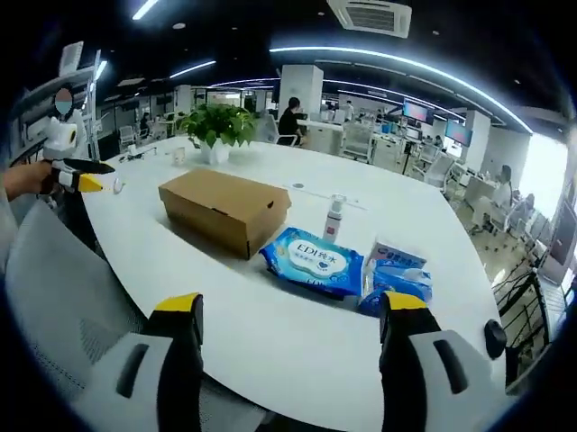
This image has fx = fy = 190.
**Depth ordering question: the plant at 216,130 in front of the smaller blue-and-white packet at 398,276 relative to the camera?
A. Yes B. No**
B

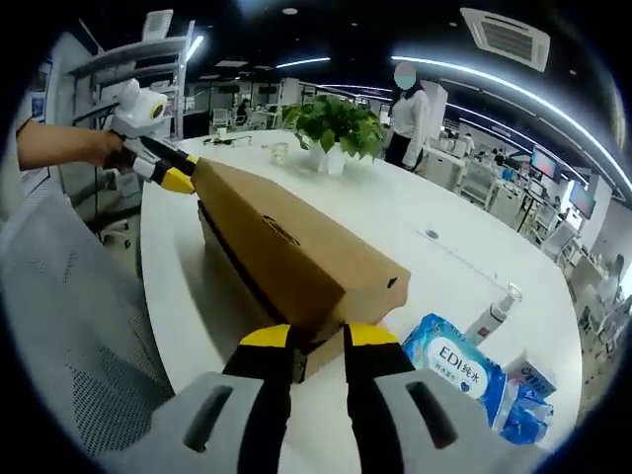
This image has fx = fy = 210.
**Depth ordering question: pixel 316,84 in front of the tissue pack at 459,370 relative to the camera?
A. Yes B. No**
B

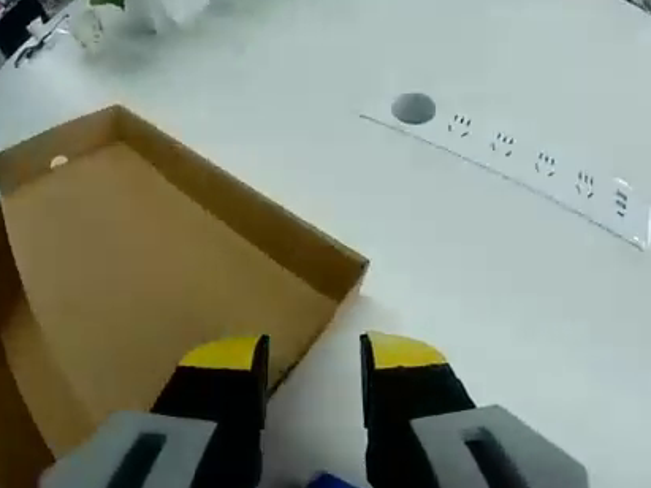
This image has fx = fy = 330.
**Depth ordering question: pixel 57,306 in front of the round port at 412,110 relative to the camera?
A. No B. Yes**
B

